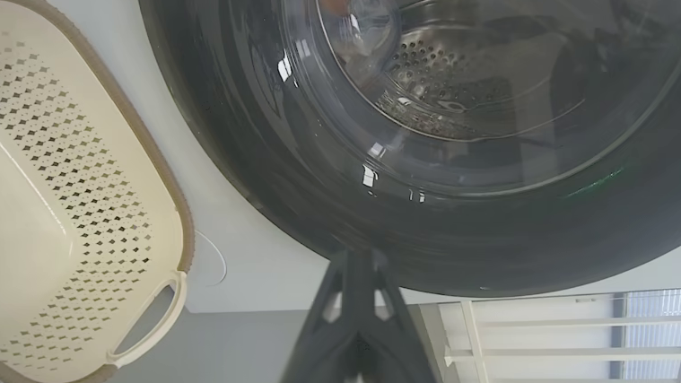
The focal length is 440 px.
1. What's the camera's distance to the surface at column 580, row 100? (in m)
About 0.326 m.
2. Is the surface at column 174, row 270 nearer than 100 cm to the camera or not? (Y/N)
Y
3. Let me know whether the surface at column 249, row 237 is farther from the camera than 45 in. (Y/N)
N
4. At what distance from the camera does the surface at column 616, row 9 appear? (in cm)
About 28.8 cm.
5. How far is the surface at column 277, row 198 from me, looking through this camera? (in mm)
It's roughly 394 mm from the lens.
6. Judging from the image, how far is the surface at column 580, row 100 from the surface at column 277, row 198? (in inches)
Around 10.3 in.
